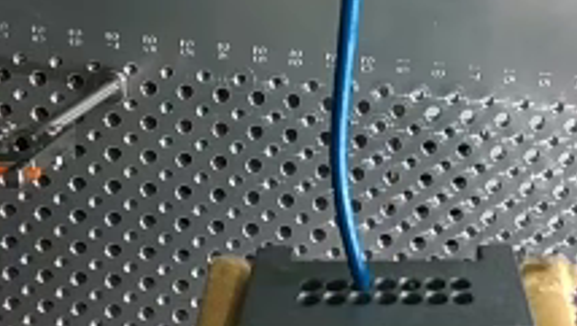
the spot at x=192, y=273 vs the spot at x=17, y=133, which is further away -> spot at x=192, y=273
depth from camera for the spot at x=416, y=184
Use mm. -> 466
please estimate depth for the spot at x=68, y=305
Use mm. -> 509
Where along the depth axis is the spot at x=200, y=179, counting from the camera in mm? -> 480
What's the range from the camera to the spot at x=260, y=238 in mm? -> 485
What's the distance from my viewpoint to the spot at x=397, y=130 in mm? -> 458
